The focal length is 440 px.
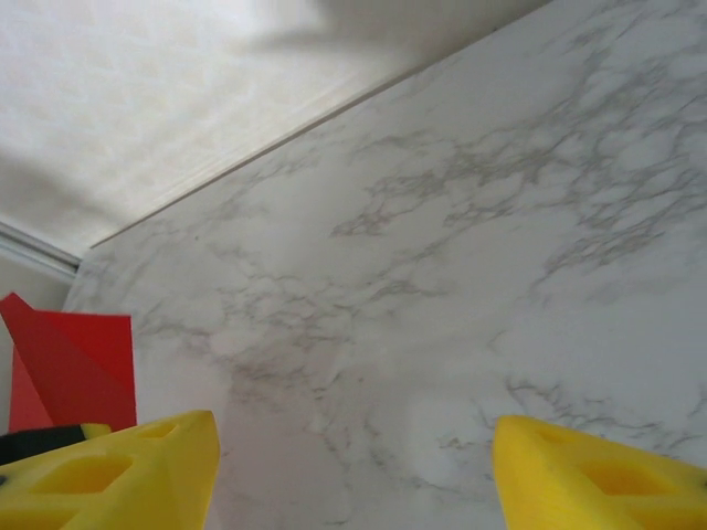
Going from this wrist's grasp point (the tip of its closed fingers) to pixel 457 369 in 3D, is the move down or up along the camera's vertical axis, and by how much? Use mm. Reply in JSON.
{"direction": "down", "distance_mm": 30}

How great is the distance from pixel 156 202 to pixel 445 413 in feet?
1.823

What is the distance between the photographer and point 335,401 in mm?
326

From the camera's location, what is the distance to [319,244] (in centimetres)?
41.6

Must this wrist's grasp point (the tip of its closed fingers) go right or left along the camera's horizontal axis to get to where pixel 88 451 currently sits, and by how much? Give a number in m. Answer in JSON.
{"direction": "left", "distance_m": 0.045}

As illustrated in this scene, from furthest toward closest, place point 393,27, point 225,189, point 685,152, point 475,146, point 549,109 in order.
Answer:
point 225,189
point 393,27
point 475,146
point 549,109
point 685,152

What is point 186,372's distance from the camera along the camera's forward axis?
0.444 m

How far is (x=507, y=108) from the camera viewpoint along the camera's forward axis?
0.360 meters

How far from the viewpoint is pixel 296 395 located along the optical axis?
34.9 cm

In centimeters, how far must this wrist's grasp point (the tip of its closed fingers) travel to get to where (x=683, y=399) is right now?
20.2

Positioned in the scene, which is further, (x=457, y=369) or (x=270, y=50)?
(x=270, y=50)

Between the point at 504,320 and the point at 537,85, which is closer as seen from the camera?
the point at 504,320

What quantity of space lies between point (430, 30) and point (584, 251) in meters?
0.279

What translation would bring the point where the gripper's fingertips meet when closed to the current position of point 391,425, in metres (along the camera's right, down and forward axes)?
(0.025, 0.069, 0.198)

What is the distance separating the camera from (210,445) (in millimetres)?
91

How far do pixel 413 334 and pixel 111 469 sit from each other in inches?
10.12

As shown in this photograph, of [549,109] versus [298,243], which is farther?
[298,243]

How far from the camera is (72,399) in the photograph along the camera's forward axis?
0.278 meters

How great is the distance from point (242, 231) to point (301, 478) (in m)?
0.287

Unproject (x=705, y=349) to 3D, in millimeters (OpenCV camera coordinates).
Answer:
(176, 40, 215)

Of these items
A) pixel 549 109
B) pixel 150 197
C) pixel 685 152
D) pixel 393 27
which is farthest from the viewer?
pixel 150 197

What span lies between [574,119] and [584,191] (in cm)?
6.6

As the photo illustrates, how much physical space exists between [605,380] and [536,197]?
13.4 cm

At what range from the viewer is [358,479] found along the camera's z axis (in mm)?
287

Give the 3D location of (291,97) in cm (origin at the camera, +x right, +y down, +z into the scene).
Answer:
(-7.1, -19.5, 49.3)

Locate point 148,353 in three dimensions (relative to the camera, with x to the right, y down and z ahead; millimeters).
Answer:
(-236, 99, 500)

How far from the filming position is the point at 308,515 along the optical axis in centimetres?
29.6
